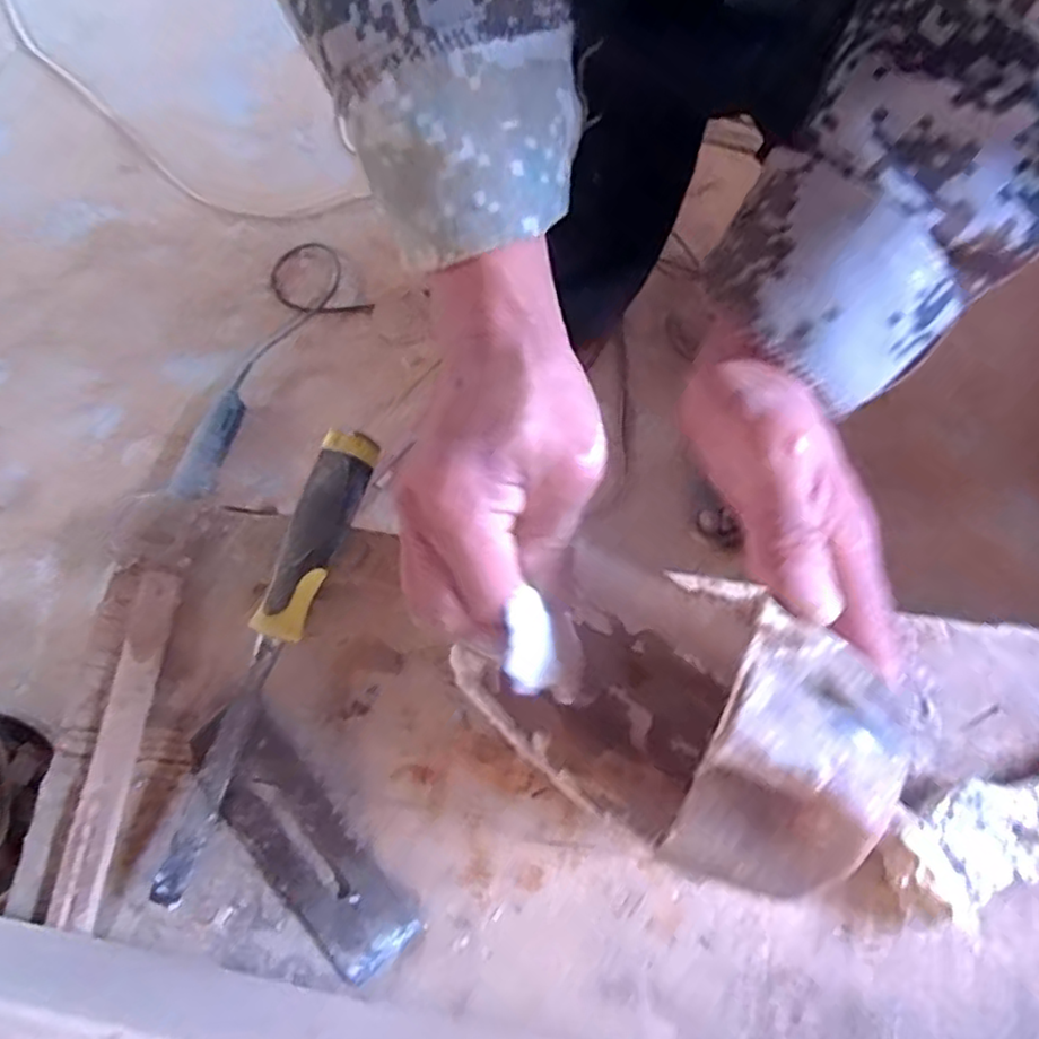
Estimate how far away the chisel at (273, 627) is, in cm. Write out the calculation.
Endpoints: (358, 430), (155, 904)
Physical span ≈ 28.3 cm
Span in the image = √((358 − 155)² + (904 − 430)²) = 516 px
Focal length ≈ 740 px
Depth = focal length × physical span ÷ span in the image = 740 × 28.3 ÷ 516 = 40.6 cm
